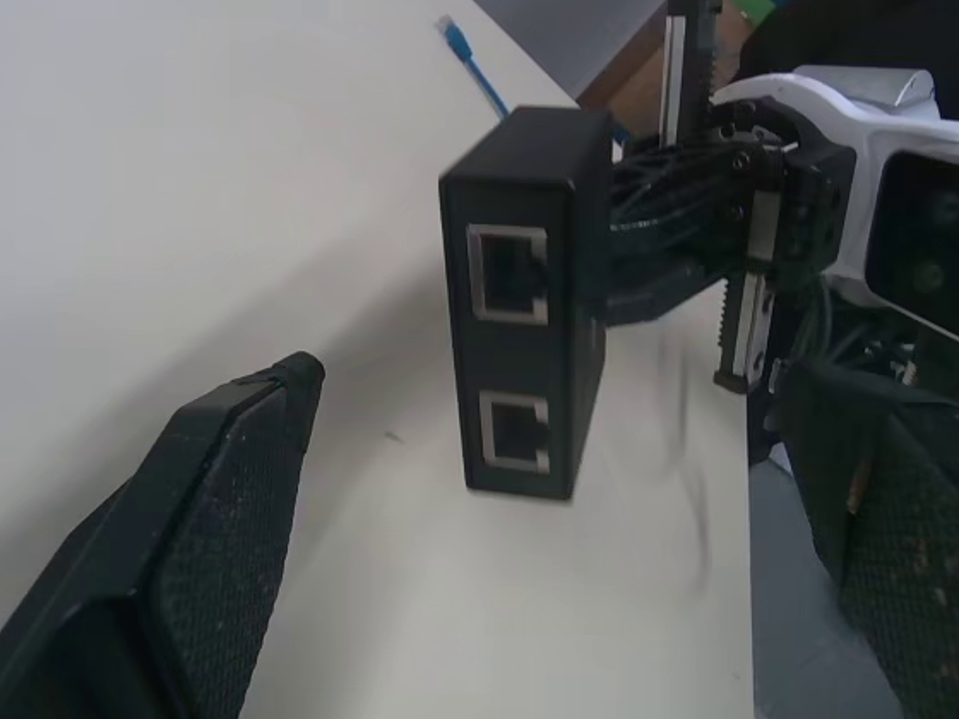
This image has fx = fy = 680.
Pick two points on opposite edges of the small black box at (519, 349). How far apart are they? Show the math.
Physical span ~ 6.8 cm
Endpoints: (514, 492), (529, 108)
Apparent span = sqrt((529 - 514)**2 + (492 - 108)**2) = 384 px
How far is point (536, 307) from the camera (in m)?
0.099
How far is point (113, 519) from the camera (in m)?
0.060
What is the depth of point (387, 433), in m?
0.206
